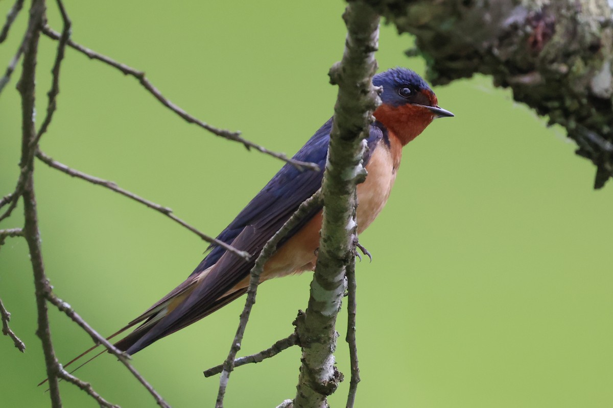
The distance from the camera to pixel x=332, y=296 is 11.6 inches.
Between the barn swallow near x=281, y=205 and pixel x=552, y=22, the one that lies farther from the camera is the barn swallow near x=281, y=205.
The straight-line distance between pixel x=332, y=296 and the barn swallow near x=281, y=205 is 2.2 inches.
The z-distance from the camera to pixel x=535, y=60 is 8.3 inches.
